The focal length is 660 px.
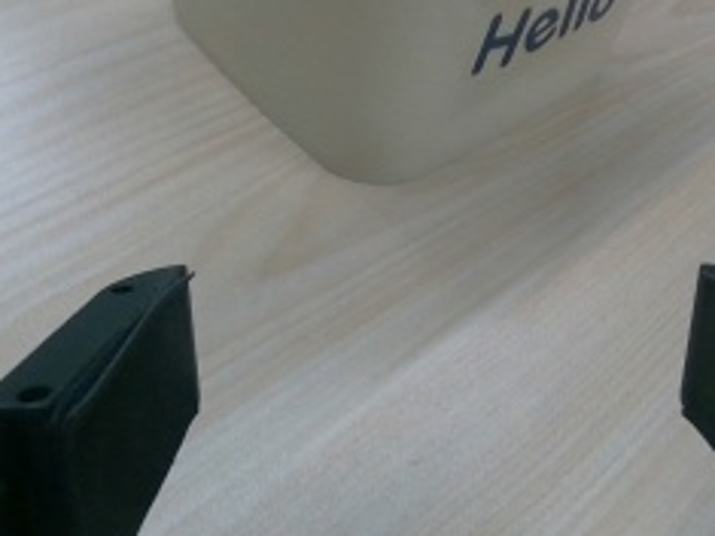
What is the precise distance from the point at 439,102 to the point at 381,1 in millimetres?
41

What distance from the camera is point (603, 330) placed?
0.631ft

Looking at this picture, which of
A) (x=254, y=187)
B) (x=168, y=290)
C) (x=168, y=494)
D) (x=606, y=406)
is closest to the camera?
(x=168, y=290)

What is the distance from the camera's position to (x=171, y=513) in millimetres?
155

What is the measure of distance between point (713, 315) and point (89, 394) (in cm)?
7.8

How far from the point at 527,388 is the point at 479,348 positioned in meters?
0.02

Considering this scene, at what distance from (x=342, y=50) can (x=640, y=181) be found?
0.393ft

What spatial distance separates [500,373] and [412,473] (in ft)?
0.13

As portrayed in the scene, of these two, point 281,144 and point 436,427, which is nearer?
point 436,427

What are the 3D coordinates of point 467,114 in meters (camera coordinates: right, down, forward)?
(0.036, -0.050, 0.214)

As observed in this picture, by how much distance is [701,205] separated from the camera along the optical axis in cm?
22.7

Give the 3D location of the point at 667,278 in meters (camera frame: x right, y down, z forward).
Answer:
(0.099, 0.003, 0.206)

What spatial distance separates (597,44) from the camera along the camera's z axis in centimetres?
24.0

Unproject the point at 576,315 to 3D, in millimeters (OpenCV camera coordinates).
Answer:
(66, 14, 195)

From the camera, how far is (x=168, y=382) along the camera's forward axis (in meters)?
0.09

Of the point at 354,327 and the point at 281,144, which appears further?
the point at 281,144

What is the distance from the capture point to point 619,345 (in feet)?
0.62

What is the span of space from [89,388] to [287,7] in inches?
5.87

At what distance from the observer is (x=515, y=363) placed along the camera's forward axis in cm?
18.4

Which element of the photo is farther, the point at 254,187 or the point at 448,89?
the point at 254,187

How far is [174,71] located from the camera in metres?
0.25

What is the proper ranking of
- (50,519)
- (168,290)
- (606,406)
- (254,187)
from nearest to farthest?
1. (50,519)
2. (168,290)
3. (606,406)
4. (254,187)

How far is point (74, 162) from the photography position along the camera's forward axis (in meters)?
0.22
